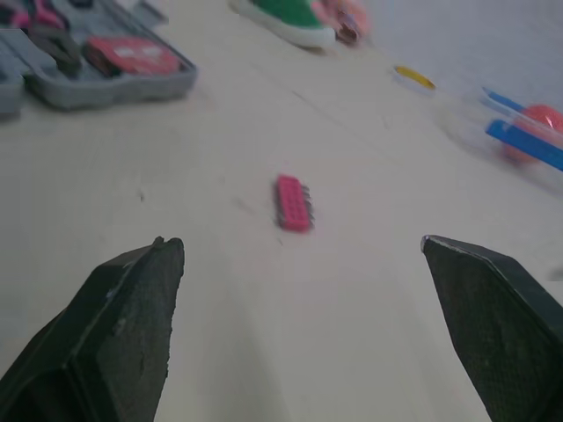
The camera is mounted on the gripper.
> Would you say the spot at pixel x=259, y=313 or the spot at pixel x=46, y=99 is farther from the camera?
spot at pixel x=46, y=99
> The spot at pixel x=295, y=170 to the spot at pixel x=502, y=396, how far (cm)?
21.1
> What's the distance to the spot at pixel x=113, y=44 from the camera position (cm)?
26.6
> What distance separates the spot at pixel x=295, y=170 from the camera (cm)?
26.4
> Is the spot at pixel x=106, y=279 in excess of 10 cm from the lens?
no
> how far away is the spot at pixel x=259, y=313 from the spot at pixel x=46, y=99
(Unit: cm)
19.5
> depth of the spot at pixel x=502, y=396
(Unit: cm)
6.6
